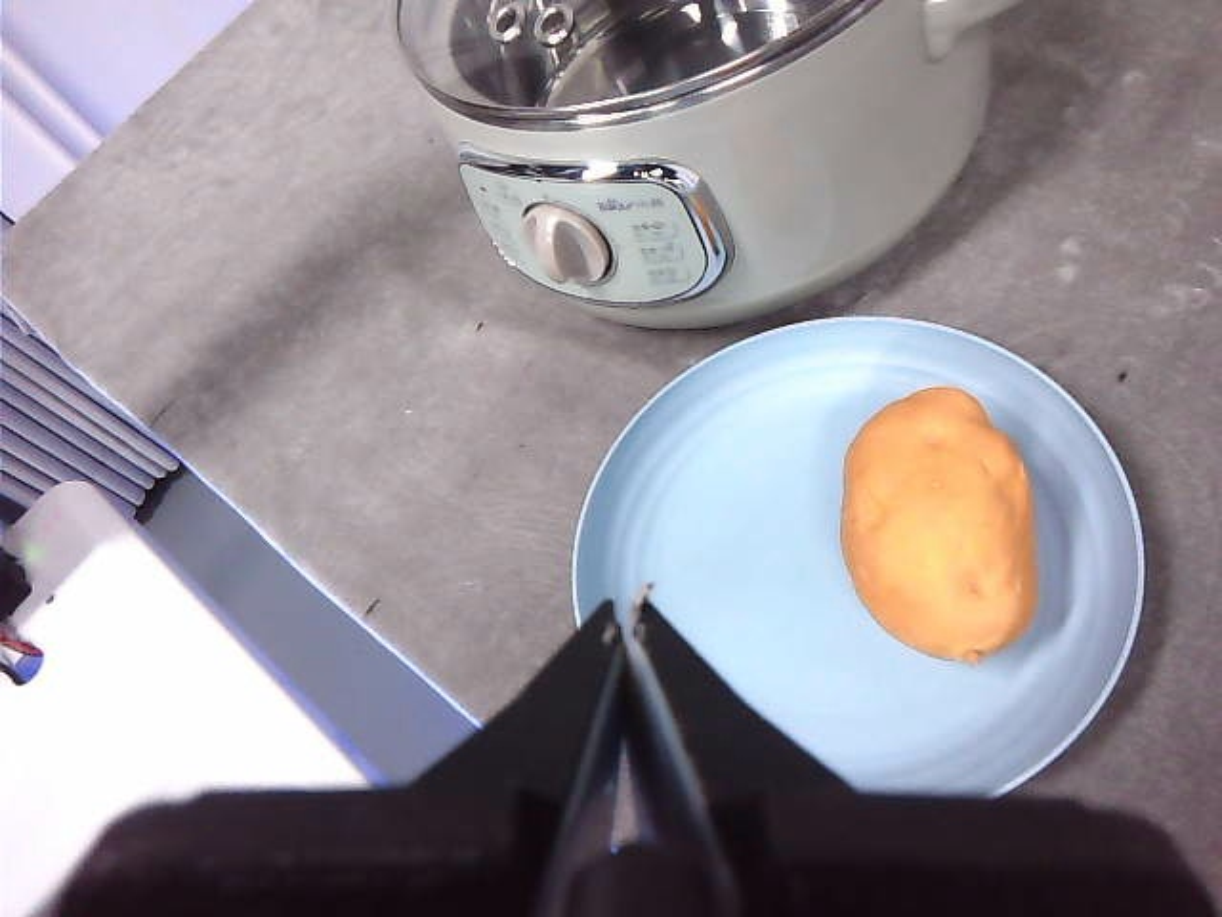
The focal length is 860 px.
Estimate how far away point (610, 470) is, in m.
0.363
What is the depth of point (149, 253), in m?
0.610
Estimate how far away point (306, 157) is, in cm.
60.7
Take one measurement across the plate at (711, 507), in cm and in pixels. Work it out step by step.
Actual size ≈ 19.8 cm
Edge pixels: (651, 400), (1116, 679)
Apparent size = √((1116 - 651)² + (679 - 400)²) = 542 px
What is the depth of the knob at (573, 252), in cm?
34.1
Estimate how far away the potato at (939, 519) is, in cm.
28.9
